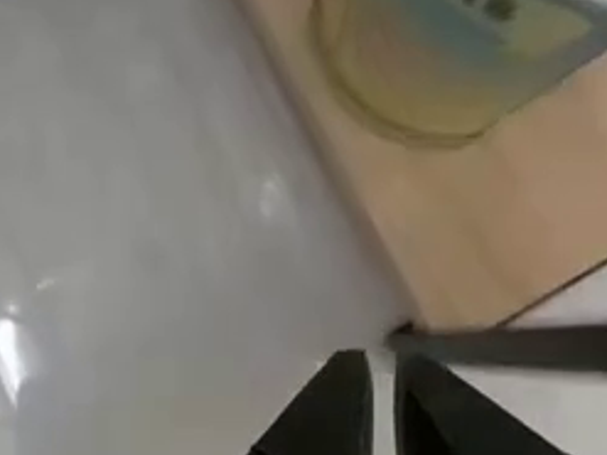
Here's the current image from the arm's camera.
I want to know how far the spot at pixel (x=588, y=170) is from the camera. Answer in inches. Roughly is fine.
About 9 inches.
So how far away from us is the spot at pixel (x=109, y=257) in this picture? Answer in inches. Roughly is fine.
About 10 inches.
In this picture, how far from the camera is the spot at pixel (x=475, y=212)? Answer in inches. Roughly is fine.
About 9 inches.
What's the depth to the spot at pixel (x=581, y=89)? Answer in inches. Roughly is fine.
About 10 inches.
